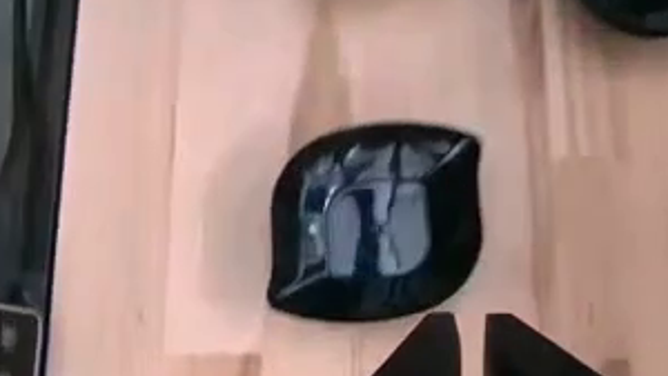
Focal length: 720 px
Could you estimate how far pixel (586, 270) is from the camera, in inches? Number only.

12.4

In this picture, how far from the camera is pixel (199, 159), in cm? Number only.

34.4

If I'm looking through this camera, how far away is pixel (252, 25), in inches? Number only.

14.2

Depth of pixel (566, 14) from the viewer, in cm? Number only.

35.0

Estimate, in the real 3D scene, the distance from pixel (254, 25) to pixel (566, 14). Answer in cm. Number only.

15.3

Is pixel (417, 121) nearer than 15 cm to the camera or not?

no

